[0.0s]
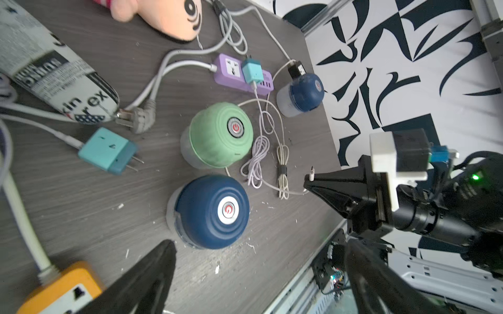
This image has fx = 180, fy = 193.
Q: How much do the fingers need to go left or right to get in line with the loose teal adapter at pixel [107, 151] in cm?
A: 18 centimetres to the left
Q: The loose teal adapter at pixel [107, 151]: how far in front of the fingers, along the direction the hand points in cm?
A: ~13 centimetres
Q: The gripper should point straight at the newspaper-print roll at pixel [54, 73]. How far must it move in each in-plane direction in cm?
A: 21 centimetres to the left, then 7 centimetres up
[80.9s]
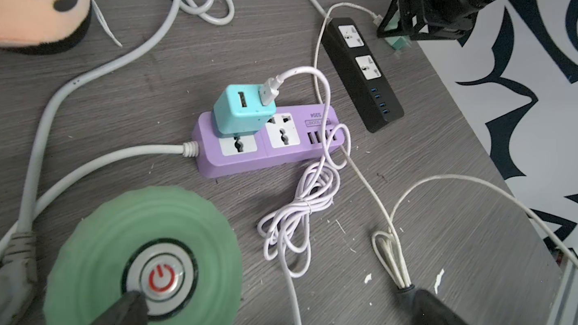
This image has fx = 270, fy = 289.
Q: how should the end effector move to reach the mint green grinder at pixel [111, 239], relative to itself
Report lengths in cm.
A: 6 centimetres to the left, then 1 centimetre up, then 2 centimetres forward
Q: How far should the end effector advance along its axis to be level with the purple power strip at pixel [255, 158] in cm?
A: ~16 centimetres
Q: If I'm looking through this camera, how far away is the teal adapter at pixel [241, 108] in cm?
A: ~20 centimetres
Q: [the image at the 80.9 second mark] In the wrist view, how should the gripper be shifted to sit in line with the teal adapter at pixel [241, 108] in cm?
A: 2 centimetres to the left, then 2 centimetres up
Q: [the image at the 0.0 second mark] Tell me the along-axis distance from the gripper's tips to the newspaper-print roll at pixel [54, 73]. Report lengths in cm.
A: ~14 centimetres
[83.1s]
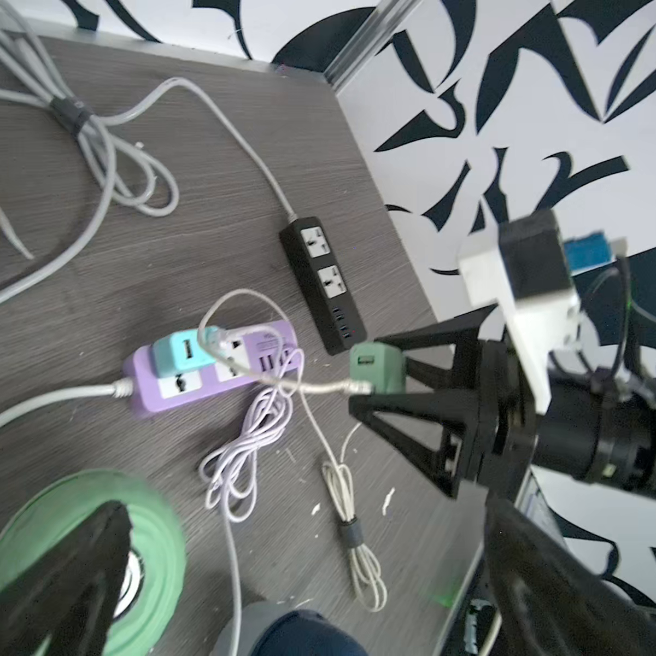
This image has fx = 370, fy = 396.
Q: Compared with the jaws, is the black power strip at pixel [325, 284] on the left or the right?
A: Right
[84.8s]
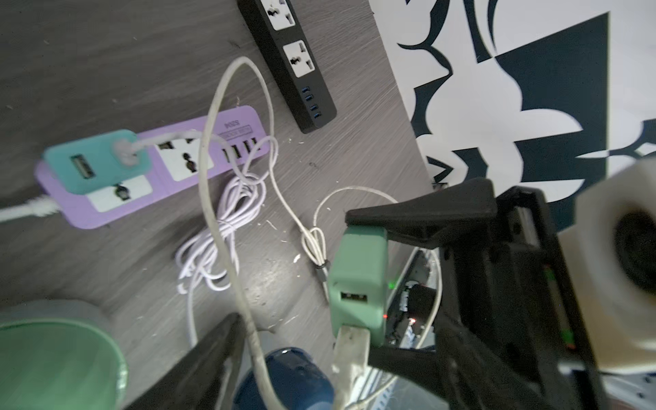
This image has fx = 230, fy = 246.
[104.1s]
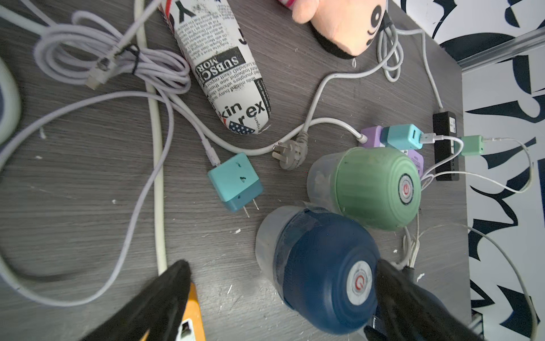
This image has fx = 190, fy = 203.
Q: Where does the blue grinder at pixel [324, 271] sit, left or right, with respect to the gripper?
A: Right
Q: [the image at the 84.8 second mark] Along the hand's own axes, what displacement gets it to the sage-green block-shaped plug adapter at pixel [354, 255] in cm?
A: 1 centimetre to the right, then 2 centimetres up, then 2 centimetres forward
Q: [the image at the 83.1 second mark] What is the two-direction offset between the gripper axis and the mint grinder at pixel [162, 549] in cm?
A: 7 centimetres to the left, then 9 centimetres down
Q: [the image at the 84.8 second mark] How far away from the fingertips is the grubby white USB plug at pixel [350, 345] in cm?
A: ~1 centimetre
